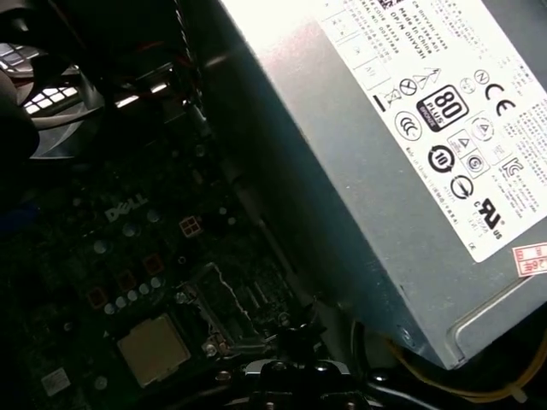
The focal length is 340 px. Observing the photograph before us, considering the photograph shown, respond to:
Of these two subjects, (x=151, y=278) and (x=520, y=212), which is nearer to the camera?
(x=520, y=212)

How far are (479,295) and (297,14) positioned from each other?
0.080 meters

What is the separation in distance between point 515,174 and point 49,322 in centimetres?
23.4

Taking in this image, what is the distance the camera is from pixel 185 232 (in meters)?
0.201

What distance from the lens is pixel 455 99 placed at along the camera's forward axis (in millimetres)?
84

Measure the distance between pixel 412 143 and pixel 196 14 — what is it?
8.1 centimetres

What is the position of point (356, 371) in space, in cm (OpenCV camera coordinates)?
(5.2, 10.0, 20.7)

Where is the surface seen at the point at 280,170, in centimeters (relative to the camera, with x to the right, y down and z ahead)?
(0.3, -1.4, 11.8)

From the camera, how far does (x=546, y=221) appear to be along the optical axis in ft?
0.266

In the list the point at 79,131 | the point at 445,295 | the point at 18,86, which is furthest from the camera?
the point at 79,131

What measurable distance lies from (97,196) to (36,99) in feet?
0.225

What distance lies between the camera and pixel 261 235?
21.7 cm

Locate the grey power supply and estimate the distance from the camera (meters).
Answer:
(410, 171), 0.080 meters

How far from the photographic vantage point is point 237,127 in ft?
0.495

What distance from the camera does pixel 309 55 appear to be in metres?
0.082

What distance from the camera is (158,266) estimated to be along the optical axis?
0.202m

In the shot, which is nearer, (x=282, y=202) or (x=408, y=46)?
(x=408, y=46)

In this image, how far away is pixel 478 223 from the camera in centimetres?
7.9
